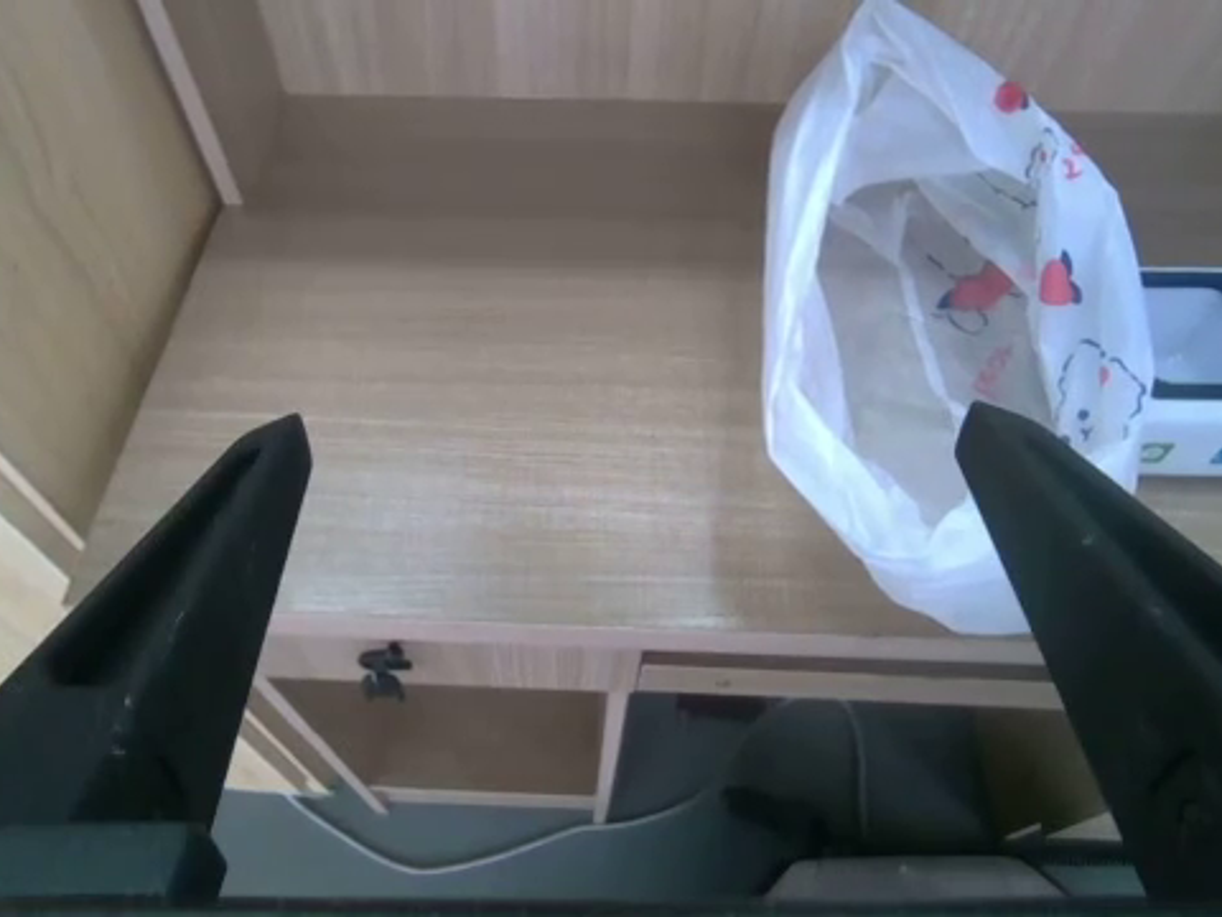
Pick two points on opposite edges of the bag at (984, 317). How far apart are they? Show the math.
True size ≈ 18.9 cm
Edges: (765, 317), (1144, 317)
Size in pixels = 1144 − 765 = 379 px
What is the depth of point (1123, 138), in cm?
68.8
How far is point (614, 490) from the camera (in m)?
0.50
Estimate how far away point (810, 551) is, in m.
0.48
